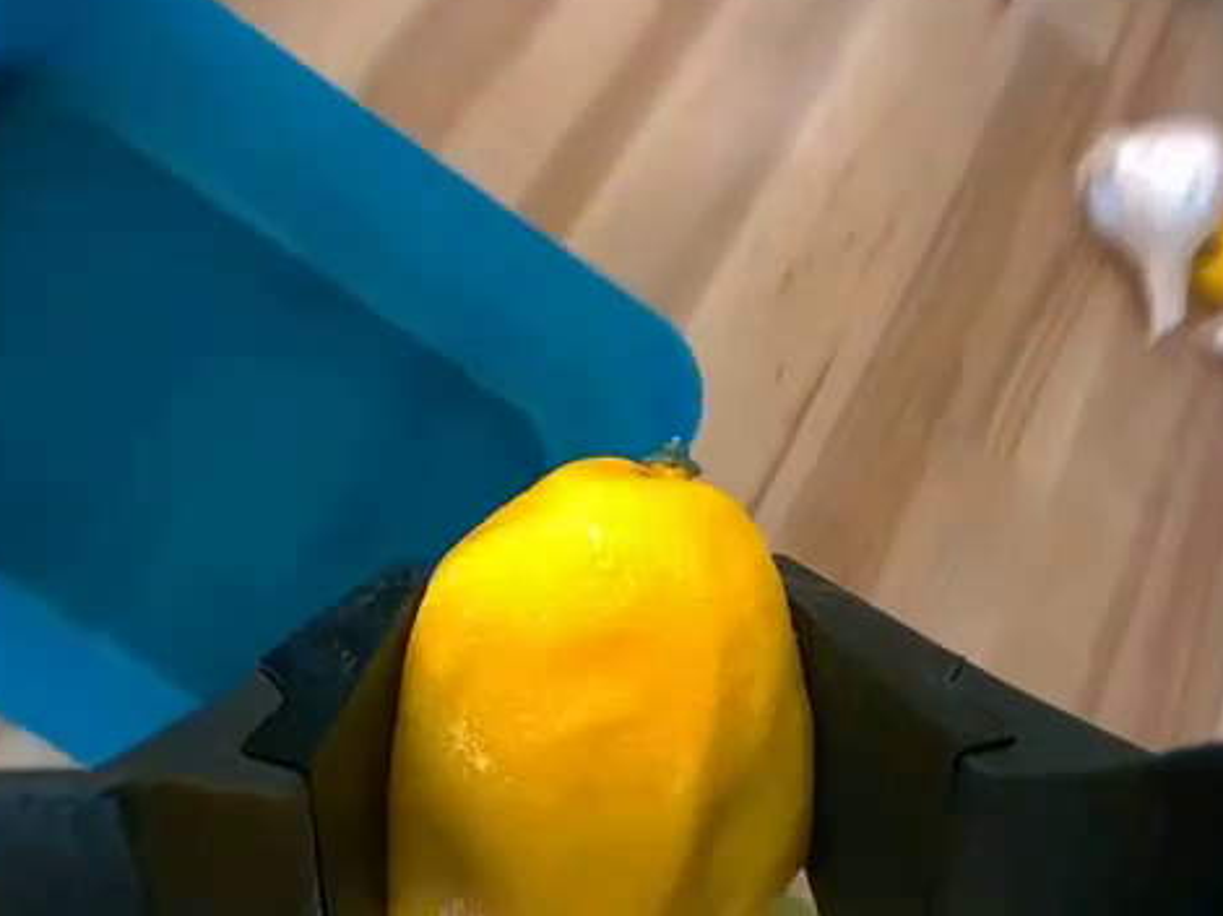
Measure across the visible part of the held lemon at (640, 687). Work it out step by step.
Real size ≈ 3.9 cm
Endpoints: (402, 687), (805, 687)
Size in the image = 805 - 402 = 403 px
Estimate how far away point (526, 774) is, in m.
0.07
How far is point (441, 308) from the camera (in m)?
0.21
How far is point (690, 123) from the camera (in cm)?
25.9
